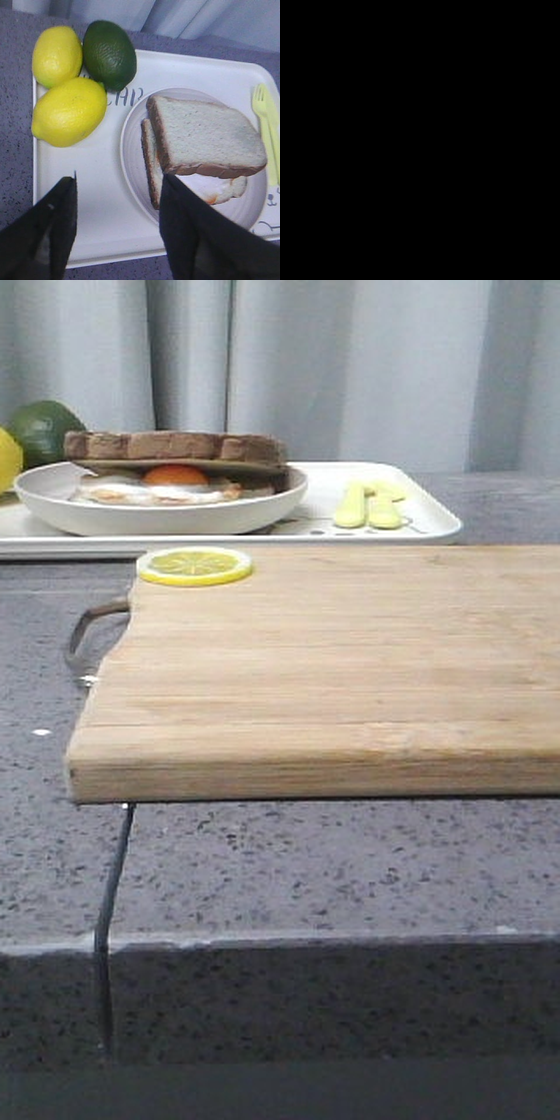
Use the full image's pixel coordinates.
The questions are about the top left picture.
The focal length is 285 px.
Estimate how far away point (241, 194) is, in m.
0.37
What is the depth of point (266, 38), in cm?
51.9
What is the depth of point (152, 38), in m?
0.46
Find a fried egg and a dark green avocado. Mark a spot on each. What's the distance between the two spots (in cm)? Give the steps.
Fried egg: at (220, 188), depth ≈ 34.9 cm
Dark green avocado: at (109, 55), depth ≈ 32.6 cm
Gap across the image ≈ 20.5 cm
Depth gap = 34.9 - 32.6 = 2.3 cm
Distance = √(gap across the image² + depth gap²) = √(20.5² + 2.3²) = 20.6 cm
